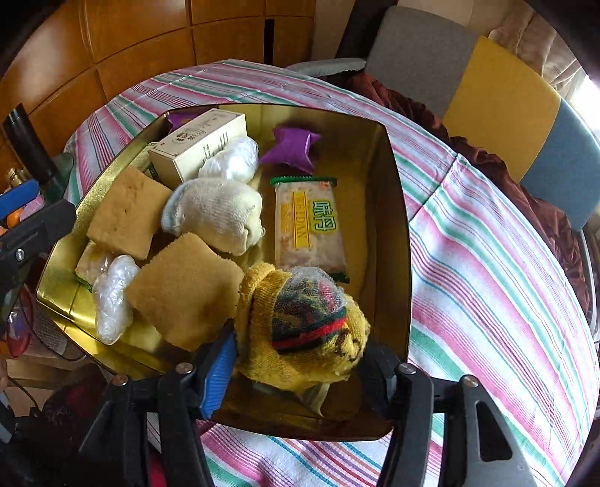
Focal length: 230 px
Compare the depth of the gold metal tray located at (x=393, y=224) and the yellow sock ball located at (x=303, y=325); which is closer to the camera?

the yellow sock ball

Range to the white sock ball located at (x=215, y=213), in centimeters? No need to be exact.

14 centimeters or so.

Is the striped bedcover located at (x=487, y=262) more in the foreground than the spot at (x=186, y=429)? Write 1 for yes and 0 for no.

0

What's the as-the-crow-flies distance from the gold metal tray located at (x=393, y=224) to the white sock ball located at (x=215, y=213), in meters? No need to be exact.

Roughly 0.13 meters.

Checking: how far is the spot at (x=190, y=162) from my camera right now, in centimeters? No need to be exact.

Close to 18 centimeters.

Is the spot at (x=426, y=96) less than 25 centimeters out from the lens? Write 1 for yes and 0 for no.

0

